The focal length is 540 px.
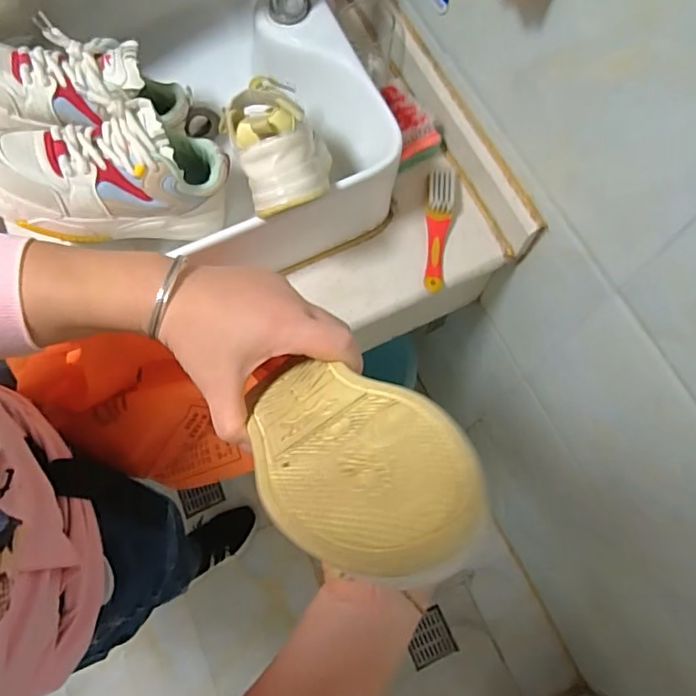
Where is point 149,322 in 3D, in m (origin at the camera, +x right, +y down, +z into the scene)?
(-0.123, -0.015, 0.331)

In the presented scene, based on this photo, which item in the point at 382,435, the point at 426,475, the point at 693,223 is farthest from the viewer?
the point at 693,223

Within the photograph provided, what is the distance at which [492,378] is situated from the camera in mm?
959

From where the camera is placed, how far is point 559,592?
3.493ft

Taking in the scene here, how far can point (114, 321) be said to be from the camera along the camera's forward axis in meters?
0.329

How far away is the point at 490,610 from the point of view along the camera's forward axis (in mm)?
1253

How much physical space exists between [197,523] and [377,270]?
85.4 centimetres

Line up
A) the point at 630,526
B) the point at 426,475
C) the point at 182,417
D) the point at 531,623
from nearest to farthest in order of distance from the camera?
the point at 426,475 → the point at 182,417 → the point at 630,526 → the point at 531,623

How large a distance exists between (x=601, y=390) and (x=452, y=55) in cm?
44.3

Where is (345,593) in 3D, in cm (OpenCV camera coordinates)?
(-0.2, 15.1, 33.2)

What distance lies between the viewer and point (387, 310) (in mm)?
658

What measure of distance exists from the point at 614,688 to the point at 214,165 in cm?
115.2

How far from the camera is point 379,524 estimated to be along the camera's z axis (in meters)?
0.229

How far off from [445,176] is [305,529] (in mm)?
558

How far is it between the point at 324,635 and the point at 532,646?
3.605 feet

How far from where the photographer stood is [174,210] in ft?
1.812

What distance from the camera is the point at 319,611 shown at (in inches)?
13.23

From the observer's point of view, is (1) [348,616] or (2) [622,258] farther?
(2) [622,258]

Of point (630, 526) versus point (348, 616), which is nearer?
point (348, 616)

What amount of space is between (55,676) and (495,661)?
96.8 centimetres

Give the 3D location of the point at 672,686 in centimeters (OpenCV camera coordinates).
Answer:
(49.6, 51.9, 84.8)

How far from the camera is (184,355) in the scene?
1.093 feet

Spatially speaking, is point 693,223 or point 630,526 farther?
point 630,526
